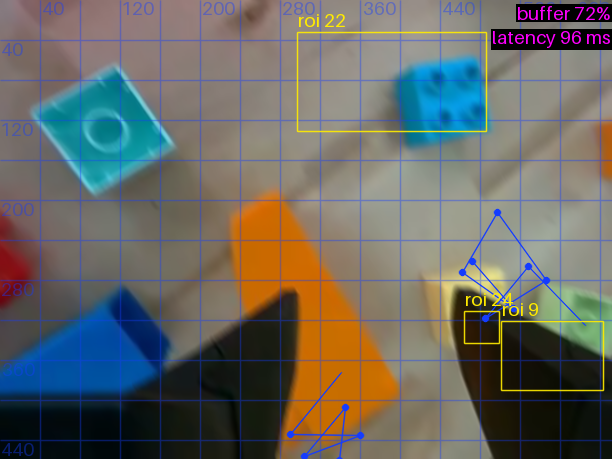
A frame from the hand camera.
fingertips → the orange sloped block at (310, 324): 5.1 centimeters
